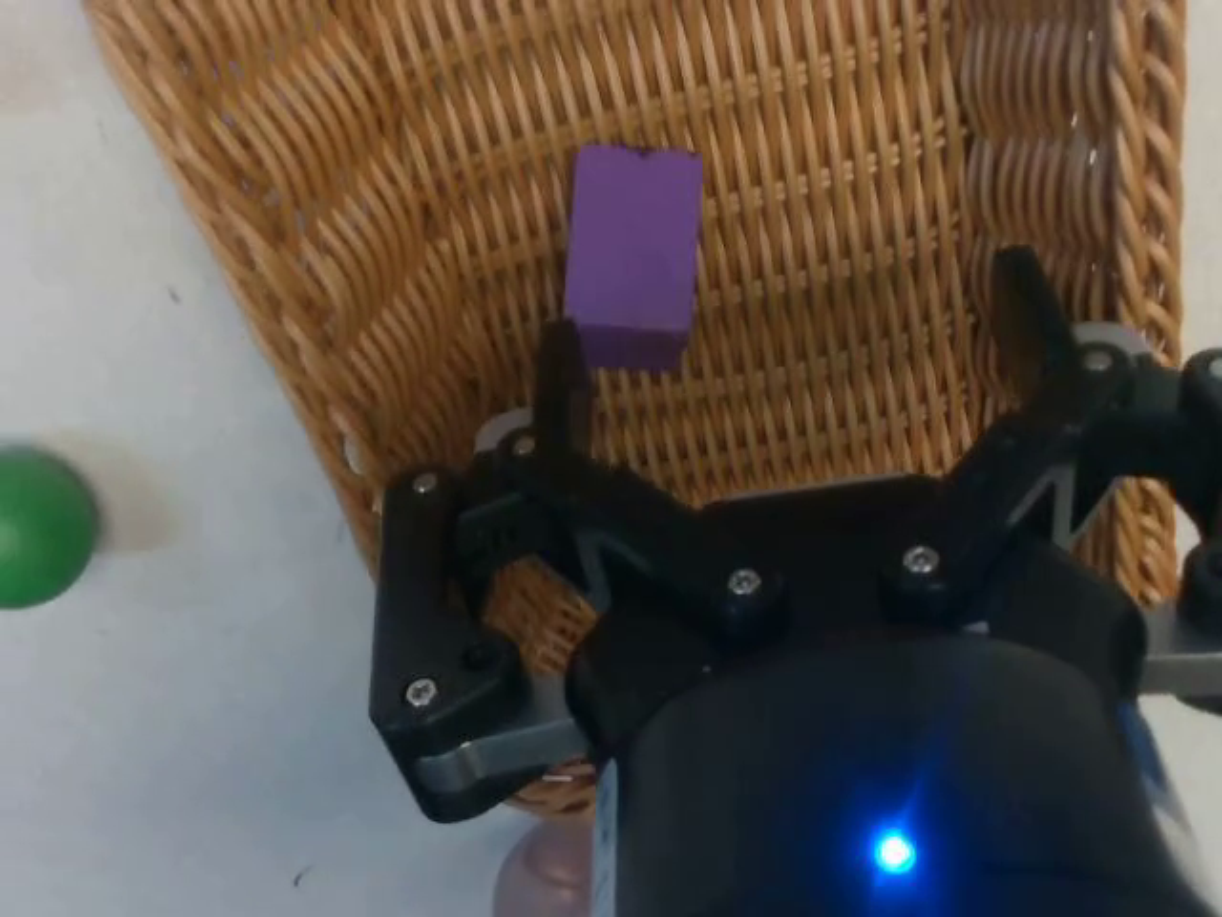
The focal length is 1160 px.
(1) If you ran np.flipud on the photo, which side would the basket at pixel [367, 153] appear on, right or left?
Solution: left
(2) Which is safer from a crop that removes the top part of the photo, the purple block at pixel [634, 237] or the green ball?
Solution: the green ball
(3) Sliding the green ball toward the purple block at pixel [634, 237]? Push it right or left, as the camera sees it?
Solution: right
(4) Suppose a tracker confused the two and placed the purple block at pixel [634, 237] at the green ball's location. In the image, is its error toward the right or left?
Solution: left
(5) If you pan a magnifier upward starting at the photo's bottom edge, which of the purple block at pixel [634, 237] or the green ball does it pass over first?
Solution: the green ball
